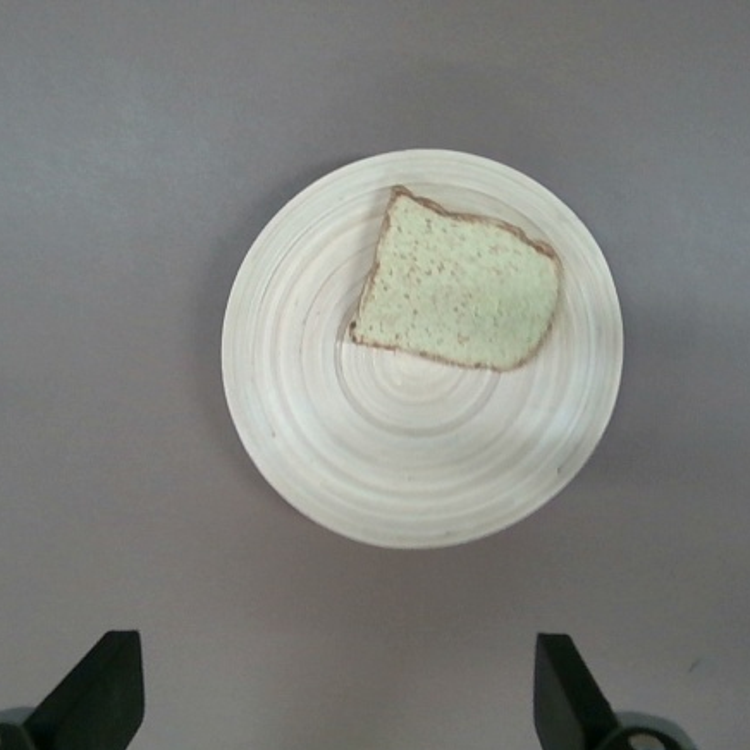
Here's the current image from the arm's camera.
**Question:** In which direction and by how much should the end effector translate sideways to align with the bread at (x=461, y=291), in m? Round it. Format: JSON Positive means right.
**Answer:** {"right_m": 0.07}

**Question:** What is the lateral distance, with direction, from the gripper tips to the plate at (x=403, y=451), in m? Round it. Format: JSON Use signs: + is right.
**Answer:** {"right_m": 0.03}

**Question:** How far does the hand need to go straight ahead to be even with the bread at (x=461, y=291), in m? Round it. Format: JSON
**Answer:** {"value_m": 0.34}

**Question:** How far is it, along the gripper's heading, from the fingertips to the plate at (x=403, y=451), in m? Round it. Format: JSON
**Answer:** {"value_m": 0.38}

